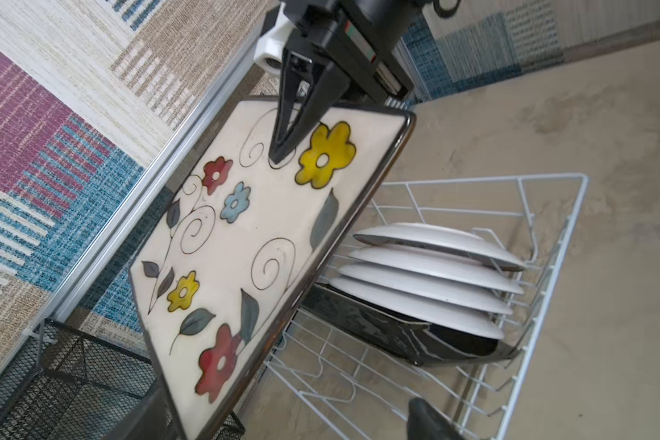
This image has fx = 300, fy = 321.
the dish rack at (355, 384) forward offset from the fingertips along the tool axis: 25.9 centimeters
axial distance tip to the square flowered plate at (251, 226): 14.0 centimeters
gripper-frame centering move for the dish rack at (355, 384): Right 10.6 centimeters, then down 30.2 centimeters
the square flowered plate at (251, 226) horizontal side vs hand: Left
